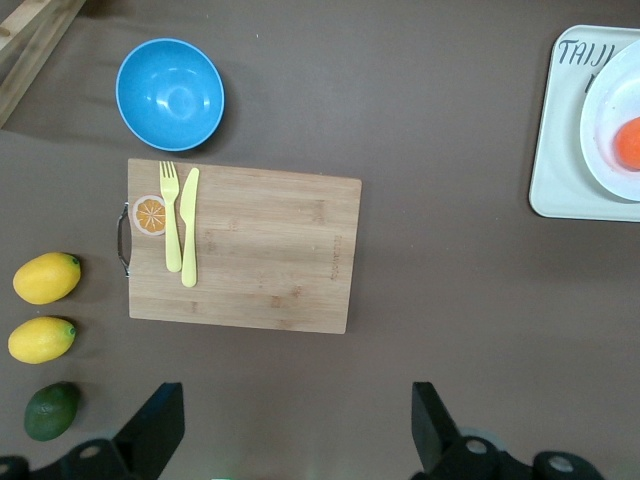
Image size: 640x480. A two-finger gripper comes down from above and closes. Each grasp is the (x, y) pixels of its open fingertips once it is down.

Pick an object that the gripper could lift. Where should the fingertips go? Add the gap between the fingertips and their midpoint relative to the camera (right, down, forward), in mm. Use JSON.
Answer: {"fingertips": [[36, 250], [67, 302]], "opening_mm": 85, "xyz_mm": [-388, 47, 550]}

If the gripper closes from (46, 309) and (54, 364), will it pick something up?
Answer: Yes

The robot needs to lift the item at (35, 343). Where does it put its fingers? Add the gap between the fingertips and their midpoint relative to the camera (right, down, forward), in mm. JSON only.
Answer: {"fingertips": [[26, 313], [65, 360]], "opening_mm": 88, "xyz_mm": [-409, 138, 568]}

